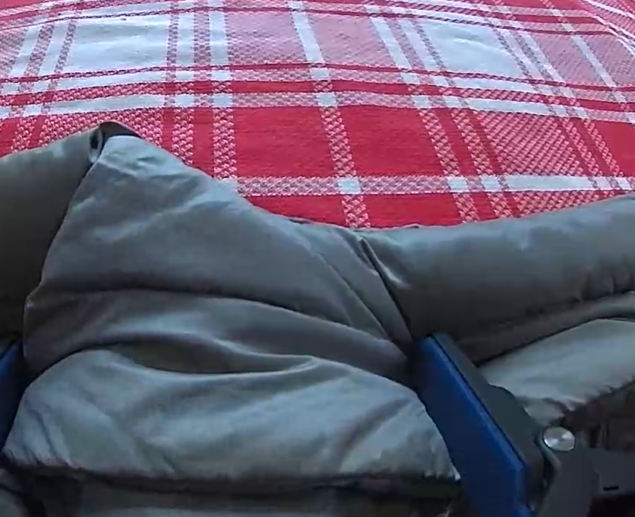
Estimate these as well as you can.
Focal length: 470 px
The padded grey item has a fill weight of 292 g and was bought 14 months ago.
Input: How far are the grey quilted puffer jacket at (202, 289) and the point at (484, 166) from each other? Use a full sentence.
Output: A straight line from the grey quilted puffer jacket at (202, 289) to the point at (484, 166) would be 120 millimetres long.
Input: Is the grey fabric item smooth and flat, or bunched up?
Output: Bunched up and creased
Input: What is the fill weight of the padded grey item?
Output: The padded grey item has a fill weight of 292 g.
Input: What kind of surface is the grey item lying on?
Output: It is lying on a red and white checked cloth.
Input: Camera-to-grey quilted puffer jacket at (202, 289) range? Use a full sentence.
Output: The grey quilted puffer jacket at (202, 289) has a depth from the camera of 87 millimetres.
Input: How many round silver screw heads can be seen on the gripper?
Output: There is one round silver screw head.
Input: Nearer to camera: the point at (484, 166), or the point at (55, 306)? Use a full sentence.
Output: Of the point at (55, 306) and the point at (484, 166), the one nearer the lens is the point at (55, 306).
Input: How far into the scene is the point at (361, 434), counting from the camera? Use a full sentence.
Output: Along the camera's viewing axis, the point at (361, 434) is 84 millimetres out.
